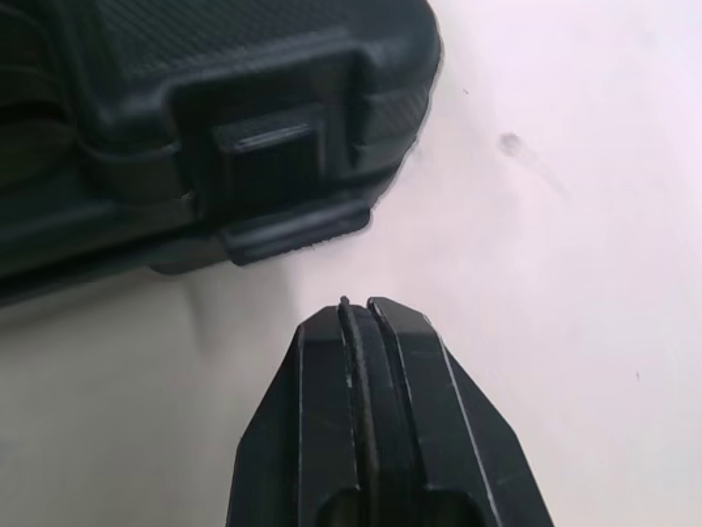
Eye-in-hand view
what depth is the latch at [269, 156] at
A. 20.3 cm B. 12.8 cm C. 8.1 cm D. 32.2 cm
C. 8.1 cm
what depth is the surface at [306, 213] at
A. 5.9 cm B. 3.6 cm C. 9.6 cm
C. 9.6 cm
what depth is the surface at [3, 447] at
A. 5.2 cm B. 1.3 cm C. 10.3 cm D. 2.6 cm
C. 10.3 cm
what depth is the surface at [81, 199] at
A. 5.3 cm B. 3.5 cm C. 2.3 cm D. 8.1 cm
D. 8.1 cm
what depth is the surface at [298, 173] at
A. 15.1 cm B. 8.7 cm
B. 8.7 cm
what depth is the surface at [511, 343] at
A. 9.2 cm B. 13.1 cm C. 18.6 cm
B. 13.1 cm
Depth-wise, the surface at [211, 347] or the surface at [133, 3]: which comes first?
A. the surface at [211, 347] B. the surface at [133, 3]
B. the surface at [133, 3]
